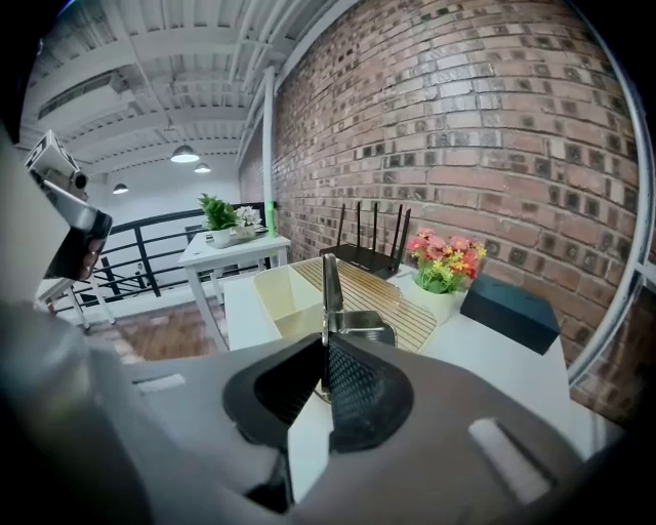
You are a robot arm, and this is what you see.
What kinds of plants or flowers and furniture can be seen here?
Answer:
Potted flowers, a green plant and white tables
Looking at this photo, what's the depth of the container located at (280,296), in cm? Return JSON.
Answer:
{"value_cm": 25.0}
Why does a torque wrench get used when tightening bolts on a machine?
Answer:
It lets you tighten each bolt to a set torque, so it is neither too loose nor too tight.
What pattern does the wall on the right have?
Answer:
Rows of reddish-brown bricks with dark patches
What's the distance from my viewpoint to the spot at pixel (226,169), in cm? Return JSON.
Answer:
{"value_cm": 376.5}
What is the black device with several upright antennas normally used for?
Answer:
It is normally used to provide a wireless internet connection.
